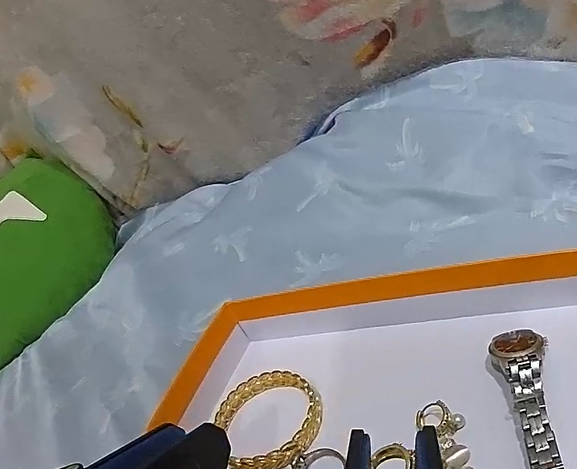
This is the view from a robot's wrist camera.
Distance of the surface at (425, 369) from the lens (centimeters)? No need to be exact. Roughly 19 centimeters from the viewpoint.
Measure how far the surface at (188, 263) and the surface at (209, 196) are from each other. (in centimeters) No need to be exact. They're about 13 centimeters apart.
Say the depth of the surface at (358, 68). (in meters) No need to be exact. Estimated at 0.41 meters.
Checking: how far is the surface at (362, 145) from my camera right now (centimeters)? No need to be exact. About 38 centimeters.
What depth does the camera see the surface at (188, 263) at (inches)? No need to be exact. Somewhere near 16 inches.
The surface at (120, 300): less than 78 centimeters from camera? yes
